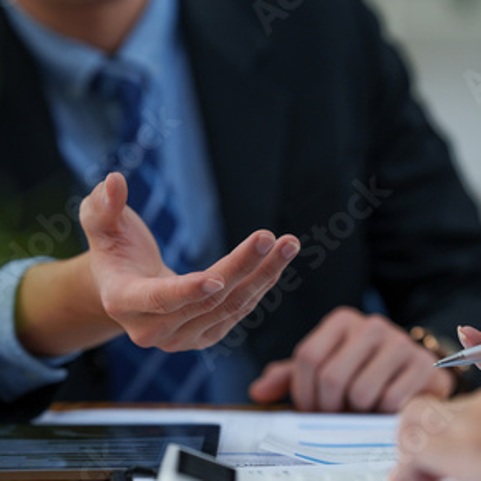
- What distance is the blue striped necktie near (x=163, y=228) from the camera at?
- 1.21 m.
